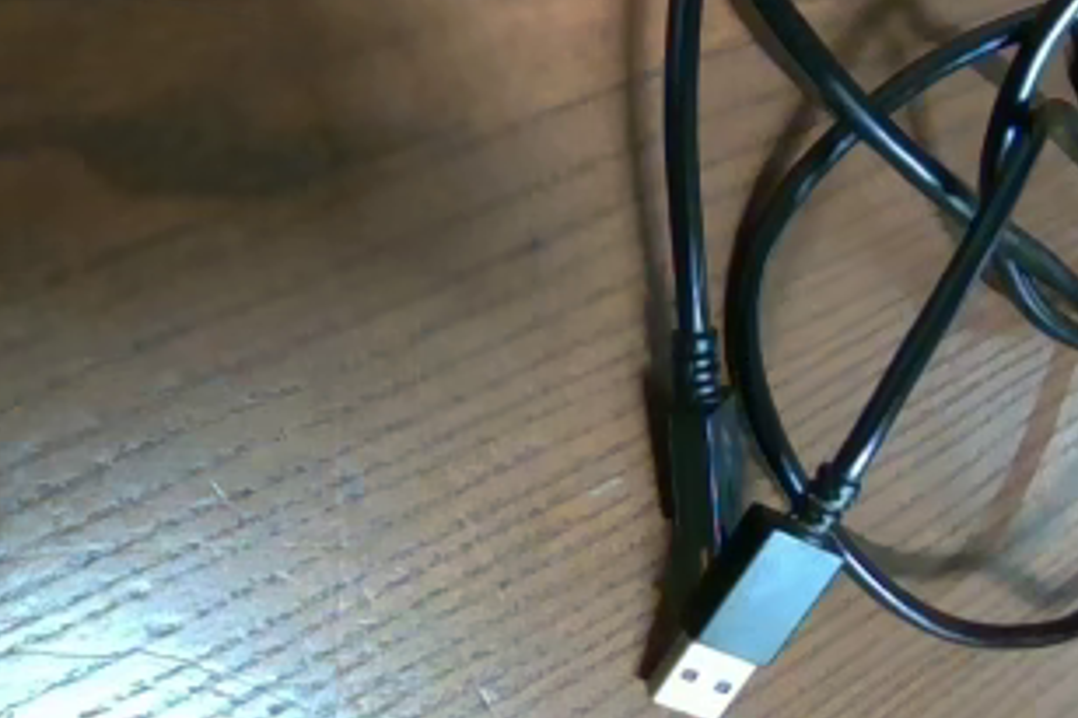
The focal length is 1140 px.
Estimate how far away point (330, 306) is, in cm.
13.6
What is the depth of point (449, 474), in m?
0.148
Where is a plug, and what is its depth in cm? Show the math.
Location: (778, 569)
Edges: (673, 710), (803, 527)
Size in pixels = √((803 - 673)² + (710 - 527)²) = 224 px
Actual size ≈ 3.4 cm
Depth = focal length · actual size / size in pixels = 1140 · 3.4 / 224 = 17.3 cm
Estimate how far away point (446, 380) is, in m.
0.146
